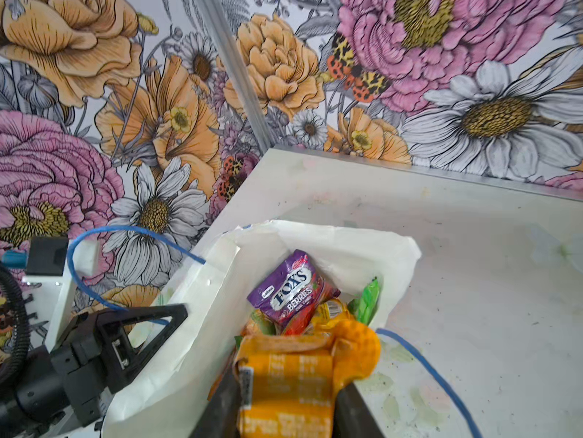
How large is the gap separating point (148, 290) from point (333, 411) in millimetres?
765

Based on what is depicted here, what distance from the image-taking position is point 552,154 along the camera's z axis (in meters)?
0.490

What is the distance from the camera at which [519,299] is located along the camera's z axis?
420 millimetres

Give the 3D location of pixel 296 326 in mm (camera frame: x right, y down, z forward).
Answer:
(7, 168, 400)

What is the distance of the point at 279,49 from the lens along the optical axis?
2.102 ft

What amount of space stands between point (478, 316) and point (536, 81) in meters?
0.378

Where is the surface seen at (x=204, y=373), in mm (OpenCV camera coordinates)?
(-121, 202, 328)

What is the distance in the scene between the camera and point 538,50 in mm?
404

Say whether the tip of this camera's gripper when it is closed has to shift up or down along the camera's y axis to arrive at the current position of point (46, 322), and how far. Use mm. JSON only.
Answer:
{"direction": "down", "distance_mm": 29}

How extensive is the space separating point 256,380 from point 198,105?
29.05 inches

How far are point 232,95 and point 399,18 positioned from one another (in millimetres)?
482

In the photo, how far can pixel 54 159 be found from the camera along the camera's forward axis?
18.37 inches

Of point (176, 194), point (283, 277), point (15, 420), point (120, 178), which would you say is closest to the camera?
point (15, 420)

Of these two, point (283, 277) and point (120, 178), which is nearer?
point (283, 277)

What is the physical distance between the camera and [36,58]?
1.389 feet

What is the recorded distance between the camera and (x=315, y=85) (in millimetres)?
659

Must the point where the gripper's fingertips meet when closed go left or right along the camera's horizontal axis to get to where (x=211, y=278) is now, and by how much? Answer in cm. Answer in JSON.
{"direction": "left", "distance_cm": 9.5}

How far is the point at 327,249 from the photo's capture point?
34.3cm

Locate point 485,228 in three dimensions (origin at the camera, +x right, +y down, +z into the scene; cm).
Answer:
(39.2, 1.9, 50.7)

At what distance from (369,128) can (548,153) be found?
35.2 cm

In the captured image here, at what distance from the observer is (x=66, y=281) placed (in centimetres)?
20.2

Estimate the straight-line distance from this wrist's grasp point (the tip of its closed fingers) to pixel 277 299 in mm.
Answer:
311

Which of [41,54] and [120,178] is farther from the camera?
[120,178]

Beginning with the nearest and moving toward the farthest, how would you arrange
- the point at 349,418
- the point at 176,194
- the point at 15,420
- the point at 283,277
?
the point at 349,418 < the point at 15,420 < the point at 283,277 < the point at 176,194

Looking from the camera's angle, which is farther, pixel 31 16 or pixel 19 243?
pixel 19 243

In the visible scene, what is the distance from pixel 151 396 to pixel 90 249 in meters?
0.159

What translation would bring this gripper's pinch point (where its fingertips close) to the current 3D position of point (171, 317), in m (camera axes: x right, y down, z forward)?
(-0.129, 0.046, 0.170)
